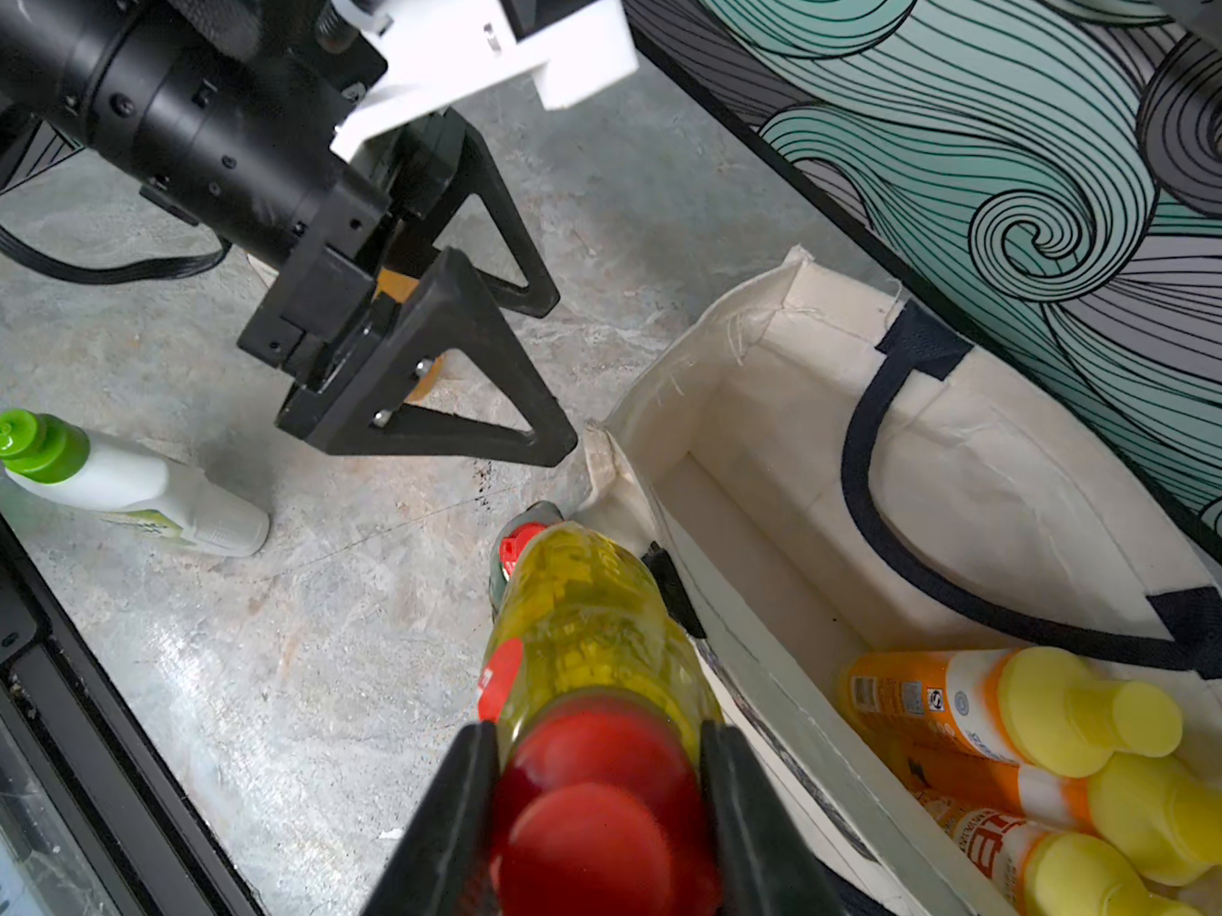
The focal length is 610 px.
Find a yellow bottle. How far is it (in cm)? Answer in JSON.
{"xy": [1023, 707], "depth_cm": 29.8}
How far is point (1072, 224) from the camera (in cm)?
51.0
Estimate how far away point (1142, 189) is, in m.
0.461
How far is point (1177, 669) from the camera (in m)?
0.280
